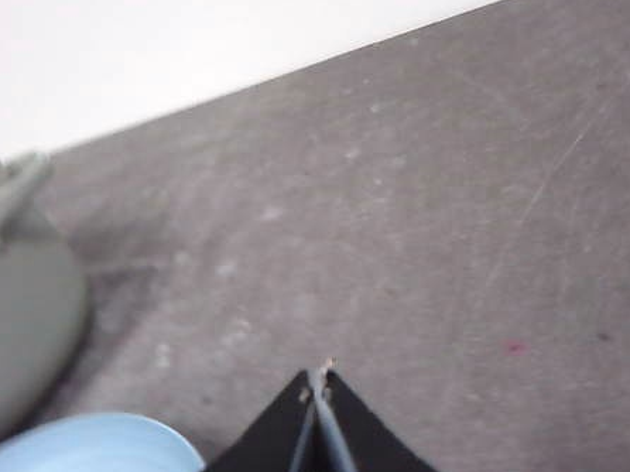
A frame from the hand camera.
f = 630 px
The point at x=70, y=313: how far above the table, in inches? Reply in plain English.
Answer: It's 1.4 inches up.
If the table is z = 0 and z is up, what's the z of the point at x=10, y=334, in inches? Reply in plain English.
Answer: It's 2.3 inches up.
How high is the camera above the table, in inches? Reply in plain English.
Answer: The camera is at 8.3 inches.
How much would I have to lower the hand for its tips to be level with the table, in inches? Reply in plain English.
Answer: The tips are 4.7 inches up.
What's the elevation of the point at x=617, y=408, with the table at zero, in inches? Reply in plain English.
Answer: Its height is 0.0 inches.
